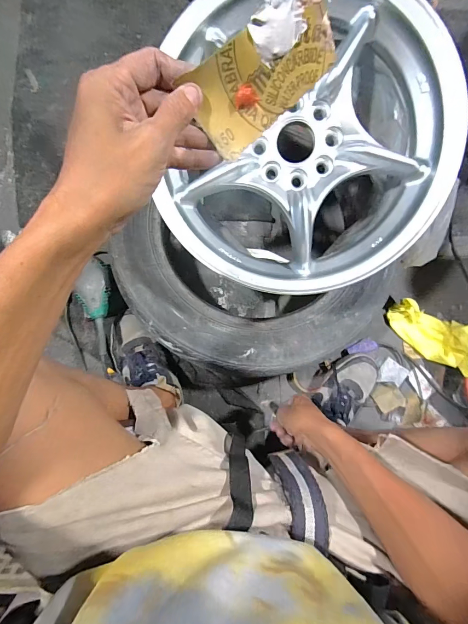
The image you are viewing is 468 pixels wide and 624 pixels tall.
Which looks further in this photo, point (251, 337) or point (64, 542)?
point (251, 337)

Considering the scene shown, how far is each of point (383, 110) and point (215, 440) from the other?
1.786ft

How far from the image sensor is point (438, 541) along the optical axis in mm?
323

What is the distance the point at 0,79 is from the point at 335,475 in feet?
3.458

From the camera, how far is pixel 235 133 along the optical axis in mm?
262

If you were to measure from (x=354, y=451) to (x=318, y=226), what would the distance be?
0.519 metres

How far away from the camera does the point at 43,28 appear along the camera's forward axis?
0.772 metres

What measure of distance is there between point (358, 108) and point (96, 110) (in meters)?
0.514

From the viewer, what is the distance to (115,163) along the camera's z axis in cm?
19.5

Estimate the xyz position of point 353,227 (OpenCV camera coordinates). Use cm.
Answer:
(21.2, -15.0, 59.4)

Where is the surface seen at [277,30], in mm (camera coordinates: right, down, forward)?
(29, -188, 222)

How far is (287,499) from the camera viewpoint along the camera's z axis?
37.0 cm

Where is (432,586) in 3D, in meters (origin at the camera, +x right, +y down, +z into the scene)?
(0.184, 0.256, 0.318)

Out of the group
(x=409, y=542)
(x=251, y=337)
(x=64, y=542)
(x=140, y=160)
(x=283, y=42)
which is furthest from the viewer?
(x=251, y=337)

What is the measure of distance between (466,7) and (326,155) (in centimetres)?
83.3

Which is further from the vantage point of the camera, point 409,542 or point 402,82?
point 402,82

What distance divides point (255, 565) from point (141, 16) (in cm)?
108.4

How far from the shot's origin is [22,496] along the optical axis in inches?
10.95

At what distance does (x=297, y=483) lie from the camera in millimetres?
382

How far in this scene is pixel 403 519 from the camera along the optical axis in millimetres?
347

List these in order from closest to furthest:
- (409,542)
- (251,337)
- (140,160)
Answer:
1. (140,160)
2. (409,542)
3. (251,337)

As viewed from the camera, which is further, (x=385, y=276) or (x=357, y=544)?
(x=385, y=276)

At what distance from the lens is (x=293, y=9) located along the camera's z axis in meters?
0.219
